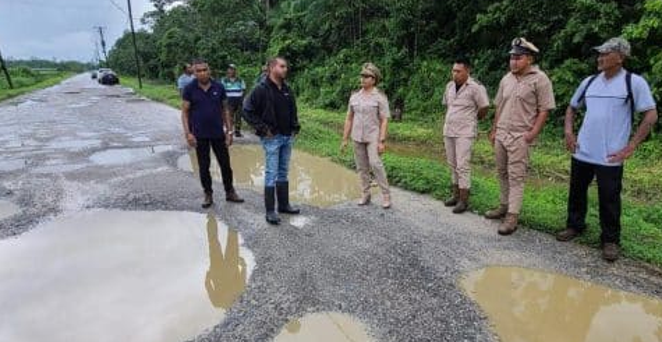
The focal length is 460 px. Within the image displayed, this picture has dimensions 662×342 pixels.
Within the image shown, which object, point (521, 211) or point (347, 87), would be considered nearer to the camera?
point (521, 211)

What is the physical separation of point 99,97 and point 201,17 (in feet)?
27.8

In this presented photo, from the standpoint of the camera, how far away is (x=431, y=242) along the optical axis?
14.2 feet

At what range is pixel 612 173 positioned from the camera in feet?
12.6

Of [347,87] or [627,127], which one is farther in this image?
[347,87]

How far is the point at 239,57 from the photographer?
26.6m

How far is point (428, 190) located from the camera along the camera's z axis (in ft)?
19.7

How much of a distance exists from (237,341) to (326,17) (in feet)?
58.6

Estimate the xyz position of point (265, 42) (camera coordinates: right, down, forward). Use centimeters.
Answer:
(-348, -689, 2547)

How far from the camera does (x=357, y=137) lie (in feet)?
17.5

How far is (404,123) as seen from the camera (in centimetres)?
1214

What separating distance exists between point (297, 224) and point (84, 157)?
18.0 feet

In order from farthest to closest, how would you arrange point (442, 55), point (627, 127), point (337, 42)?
point (337, 42) > point (442, 55) > point (627, 127)

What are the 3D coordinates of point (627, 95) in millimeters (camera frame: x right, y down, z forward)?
(2424, -612, 3688)

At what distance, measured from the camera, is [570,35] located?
10.00 metres

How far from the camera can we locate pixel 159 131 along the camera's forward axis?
38.3 ft

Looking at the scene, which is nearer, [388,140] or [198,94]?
[198,94]

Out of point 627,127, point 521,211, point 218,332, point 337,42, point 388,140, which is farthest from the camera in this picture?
point 337,42

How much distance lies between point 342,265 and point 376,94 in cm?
219

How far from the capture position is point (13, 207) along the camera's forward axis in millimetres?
5582

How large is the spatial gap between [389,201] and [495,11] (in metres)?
8.56

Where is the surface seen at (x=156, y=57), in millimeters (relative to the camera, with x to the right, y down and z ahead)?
(-15629, -10118, 42894)

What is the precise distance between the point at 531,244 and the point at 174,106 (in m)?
16.3
